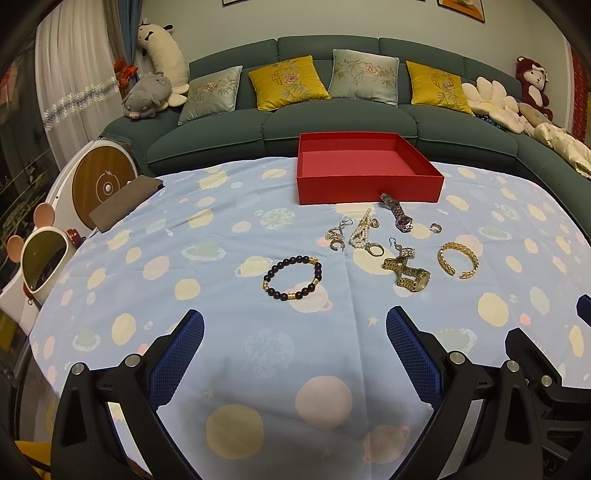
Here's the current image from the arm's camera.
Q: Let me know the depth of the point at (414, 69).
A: 977mm
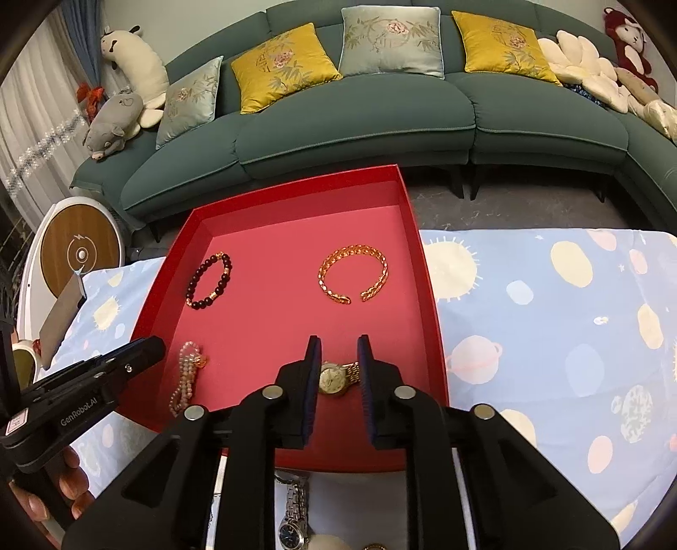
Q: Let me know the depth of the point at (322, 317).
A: 202mm
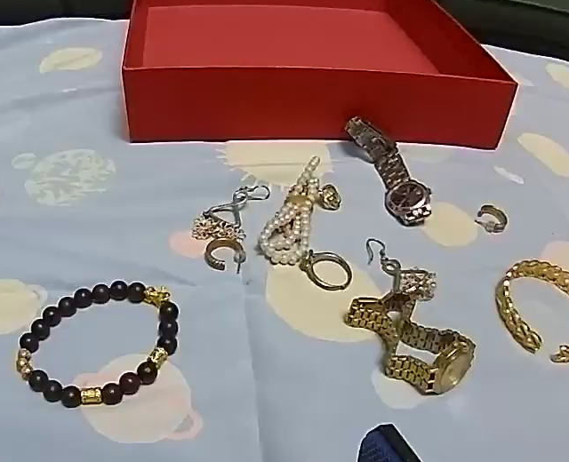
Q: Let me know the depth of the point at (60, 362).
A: 200mm
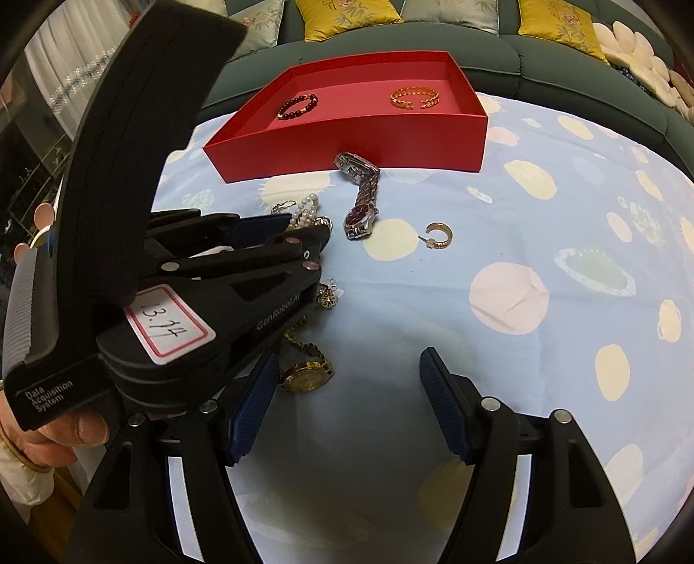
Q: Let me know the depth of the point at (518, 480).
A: 79mm
